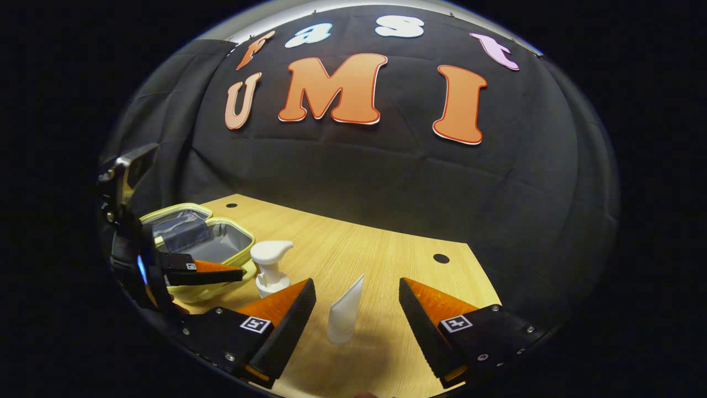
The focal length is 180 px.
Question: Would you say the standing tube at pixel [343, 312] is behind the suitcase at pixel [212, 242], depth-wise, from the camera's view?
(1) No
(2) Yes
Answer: (1)

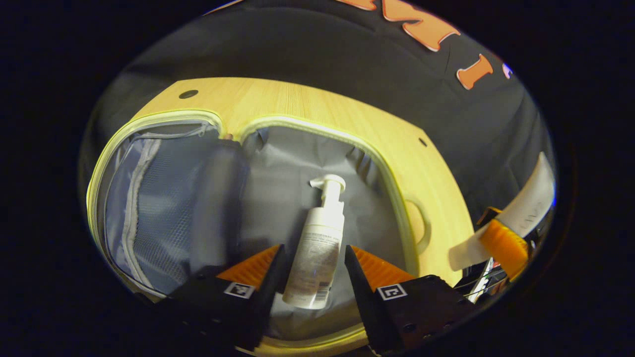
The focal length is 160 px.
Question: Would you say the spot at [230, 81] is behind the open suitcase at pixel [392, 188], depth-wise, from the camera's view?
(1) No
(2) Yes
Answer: (2)

